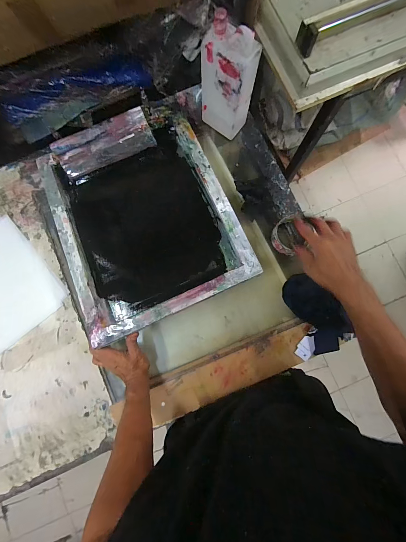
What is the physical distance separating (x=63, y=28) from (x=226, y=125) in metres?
0.372

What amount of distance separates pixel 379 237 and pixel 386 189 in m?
0.260

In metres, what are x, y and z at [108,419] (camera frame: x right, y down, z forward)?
(-0.204, 0.321, 0.533)

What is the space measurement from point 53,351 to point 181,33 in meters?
0.859

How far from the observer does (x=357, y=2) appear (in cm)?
62.0

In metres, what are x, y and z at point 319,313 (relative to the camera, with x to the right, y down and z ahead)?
(0.255, 0.094, 0.538)

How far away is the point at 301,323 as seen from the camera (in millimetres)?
548

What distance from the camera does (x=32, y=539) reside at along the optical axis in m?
1.152

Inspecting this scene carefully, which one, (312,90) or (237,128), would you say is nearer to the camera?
(237,128)

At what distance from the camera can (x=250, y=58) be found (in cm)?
42.0

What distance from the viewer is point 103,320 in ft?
1.596

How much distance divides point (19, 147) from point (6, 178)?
25.2 centimetres

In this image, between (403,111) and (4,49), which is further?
(403,111)

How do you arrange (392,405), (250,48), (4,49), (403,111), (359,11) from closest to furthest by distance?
(392,405) → (250,48) → (4,49) → (359,11) → (403,111)

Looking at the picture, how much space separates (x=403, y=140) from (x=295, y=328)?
5.142 feet

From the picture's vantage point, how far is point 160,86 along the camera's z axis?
0.746m

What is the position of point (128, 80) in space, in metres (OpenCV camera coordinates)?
(-0.237, -0.602, 0.778)

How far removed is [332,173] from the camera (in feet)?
4.541

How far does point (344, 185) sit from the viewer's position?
137.0cm

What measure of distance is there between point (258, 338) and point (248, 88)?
1.704 ft

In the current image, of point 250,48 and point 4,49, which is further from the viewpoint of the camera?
point 4,49

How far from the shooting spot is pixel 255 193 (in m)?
0.583

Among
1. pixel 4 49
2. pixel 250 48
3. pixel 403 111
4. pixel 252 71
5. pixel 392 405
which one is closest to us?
pixel 392 405
